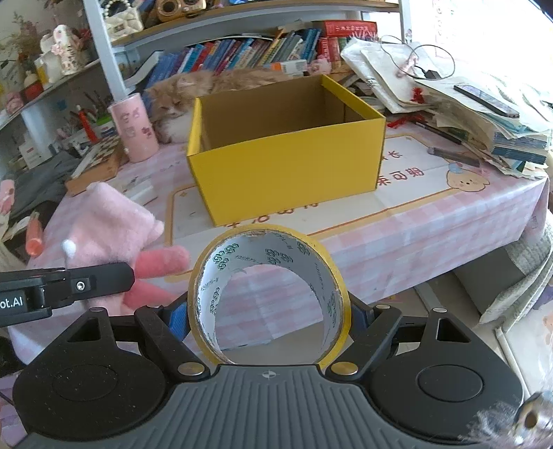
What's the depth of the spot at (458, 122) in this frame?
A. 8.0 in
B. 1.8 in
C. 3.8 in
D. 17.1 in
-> D
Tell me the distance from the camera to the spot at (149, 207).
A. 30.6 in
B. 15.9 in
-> B
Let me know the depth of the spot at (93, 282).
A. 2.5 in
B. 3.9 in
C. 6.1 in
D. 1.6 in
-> B
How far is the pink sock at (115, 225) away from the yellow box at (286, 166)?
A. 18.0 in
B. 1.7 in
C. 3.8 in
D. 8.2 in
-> D
